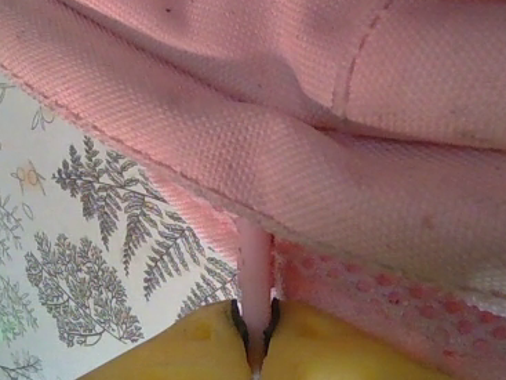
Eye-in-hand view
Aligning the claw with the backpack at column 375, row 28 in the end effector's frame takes 17mm right and 53mm up.
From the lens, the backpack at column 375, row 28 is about 74mm away.
